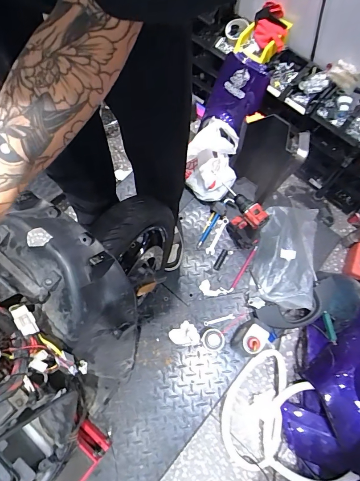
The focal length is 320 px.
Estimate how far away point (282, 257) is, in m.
1.194
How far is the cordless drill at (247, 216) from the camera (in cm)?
111.5
